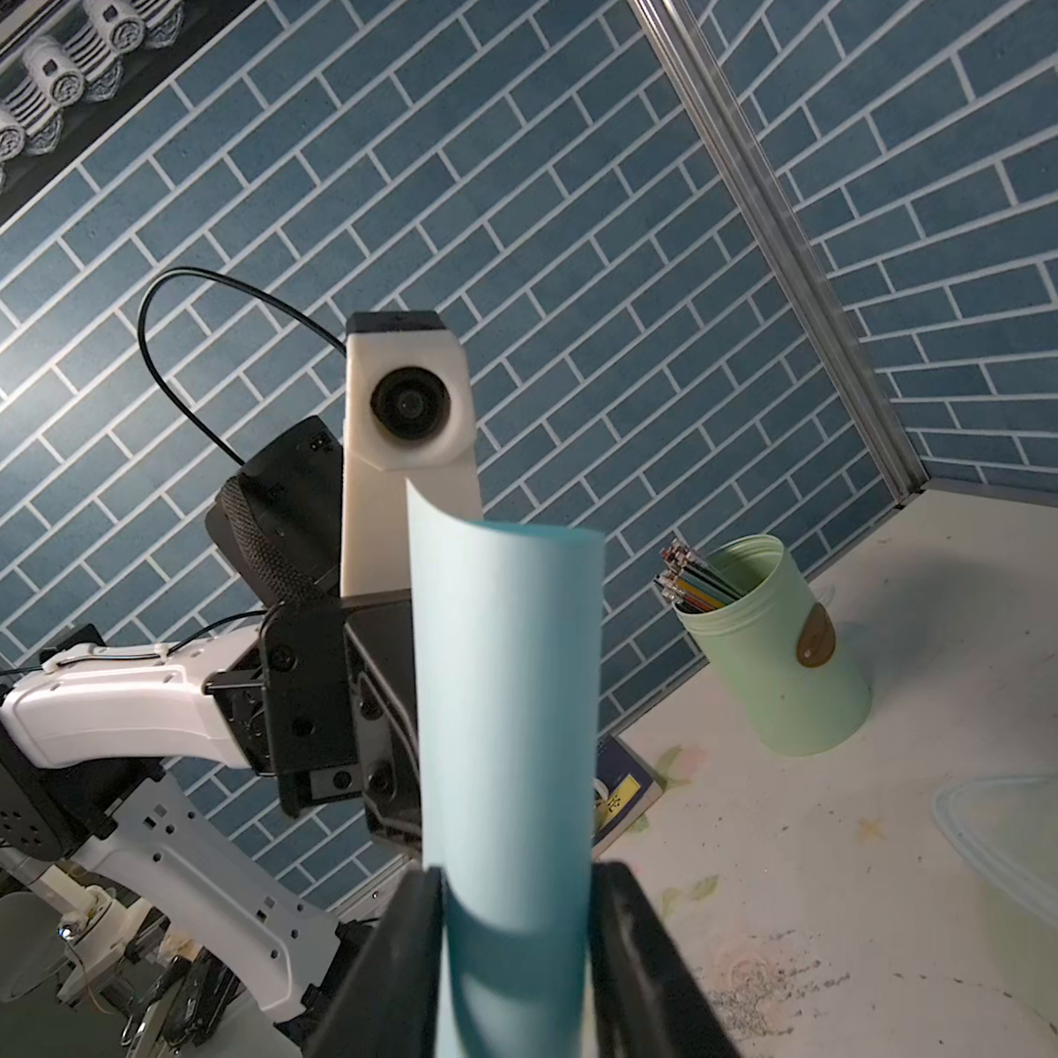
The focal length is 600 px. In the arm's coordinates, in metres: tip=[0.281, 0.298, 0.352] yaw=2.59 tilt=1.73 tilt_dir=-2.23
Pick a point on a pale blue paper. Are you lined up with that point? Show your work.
Pale blue paper: at (506, 989)
Spot straight below the gripper: (504, 888)
Gap right in the image: about -0.002 m
Gap up in the image: about -0.013 m
Image right, in the arm's axes = (cos(yaw), sin(yaw)) = (cos(2.59), sin(2.59)) = (-0.852, 0.524)
Image up, in the arm's axes = (-sin(yaw), cos(yaw)) = (-0.524, -0.852)
Move = gap right * image right + gap up * image up = -0.002 * (-0.852, 0.524) + (-0.013) * (-0.524, -0.852) = (0.009, 0.010) m
Target = tip + move = (0.281, 0.298) + (0.009, 0.010) = (0.290, 0.308) m
Distance to move = sqrt(0.009^2 + 0.010^2) = 0.013 m
Lined up (within 0.02 m)? 0.013 < 0.02, so yes
